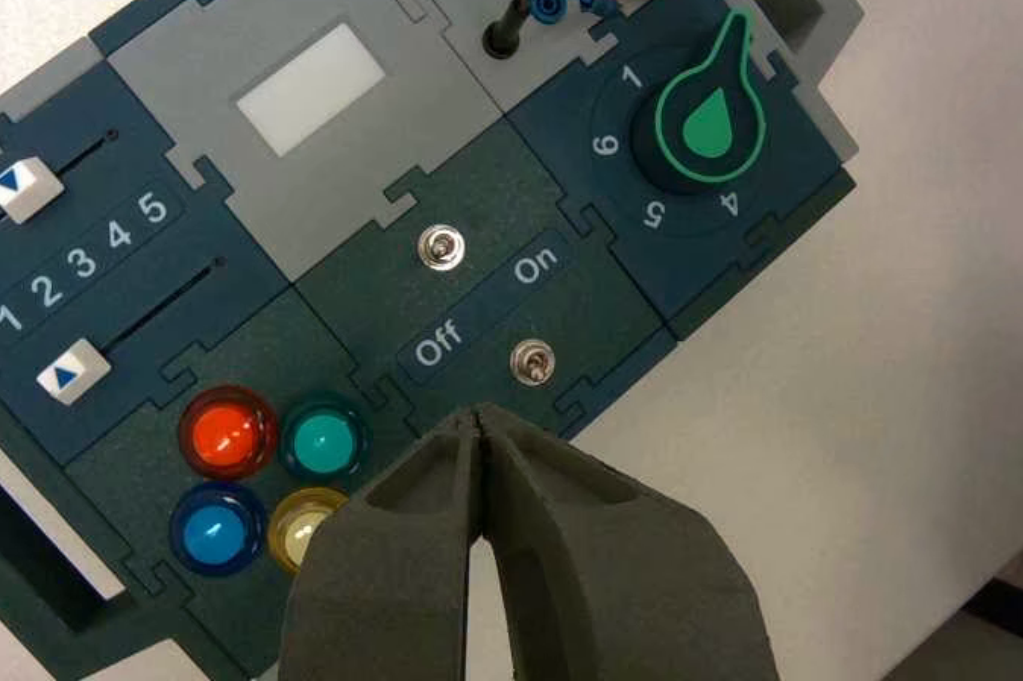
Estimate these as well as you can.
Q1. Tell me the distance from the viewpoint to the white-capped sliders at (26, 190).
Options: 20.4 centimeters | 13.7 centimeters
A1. 20.4 centimeters

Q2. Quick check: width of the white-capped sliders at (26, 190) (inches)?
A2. 0.7 inches

